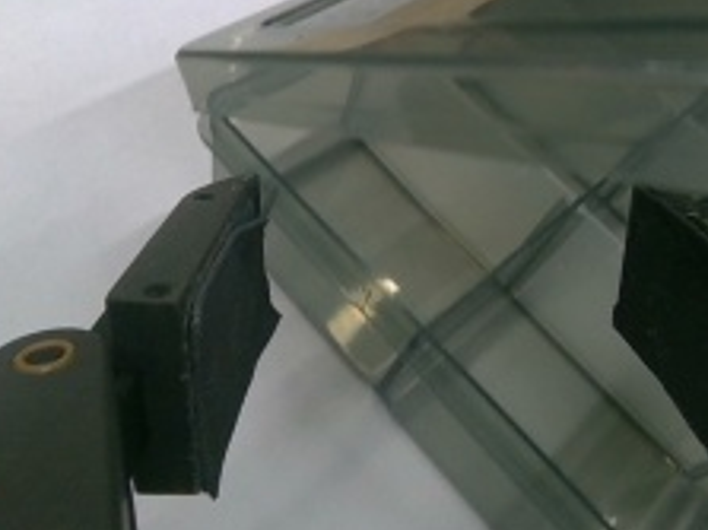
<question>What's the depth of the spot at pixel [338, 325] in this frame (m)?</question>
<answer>0.166 metres.</answer>
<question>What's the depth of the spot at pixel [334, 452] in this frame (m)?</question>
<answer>0.153 metres.</answer>
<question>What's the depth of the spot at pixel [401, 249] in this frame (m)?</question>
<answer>0.180 metres.</answer>
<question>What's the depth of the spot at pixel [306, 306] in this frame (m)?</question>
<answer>0.166 metres.</answer>
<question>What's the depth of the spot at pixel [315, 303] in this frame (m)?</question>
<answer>0.167 metres.</answer>
